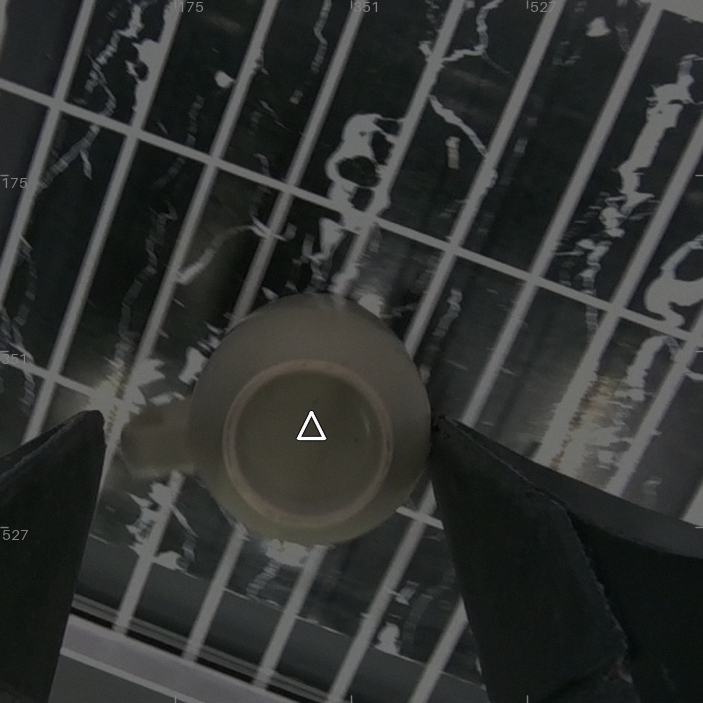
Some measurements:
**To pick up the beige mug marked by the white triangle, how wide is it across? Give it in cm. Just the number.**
6

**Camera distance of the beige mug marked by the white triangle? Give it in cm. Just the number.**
13

